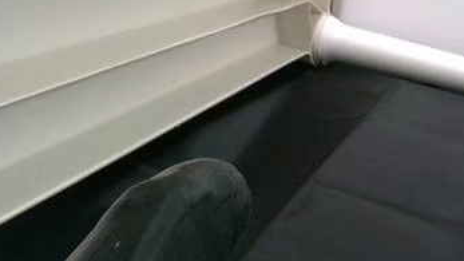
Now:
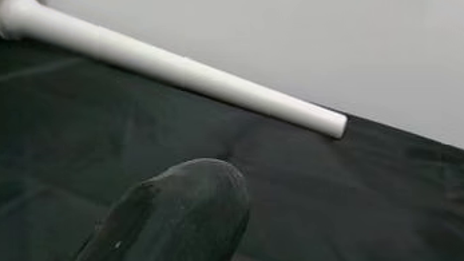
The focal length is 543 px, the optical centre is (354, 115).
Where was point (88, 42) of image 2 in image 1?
[406, 61]
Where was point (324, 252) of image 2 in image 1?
out of view
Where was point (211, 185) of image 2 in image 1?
on the gripper
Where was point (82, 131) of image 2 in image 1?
out of view
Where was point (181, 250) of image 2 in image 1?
on the gripper
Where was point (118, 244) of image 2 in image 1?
on the gripper
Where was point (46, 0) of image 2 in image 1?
[341, 19]
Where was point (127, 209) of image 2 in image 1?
on the gripper
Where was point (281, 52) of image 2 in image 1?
out of view
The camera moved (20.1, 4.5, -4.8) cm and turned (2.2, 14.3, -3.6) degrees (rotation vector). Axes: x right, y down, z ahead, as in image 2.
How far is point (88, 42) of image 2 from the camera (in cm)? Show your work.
In image 1: (406, 61)
Lens distortion: small
Corrected for the turn = (406, 61) rotated by (-2.2, -14.3, 3.6) degrees = (272, 81)
Disparity in x = 272 - 88 = 184 px
Pixels from centre = 272 - 354 = -82 px
Depth = (focal length · move right - pixels from centre · move ahead) / disparity = (543 · 20.1 - (-82) · (-4.8)) / 184 = (10914.3 - 393.6) / 184 = 10520.7 / 184 = 57.2 cm
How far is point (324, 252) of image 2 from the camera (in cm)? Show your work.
In image 1: out of view, so can't triangulate
Estimated depth ≈ 34.0 cm
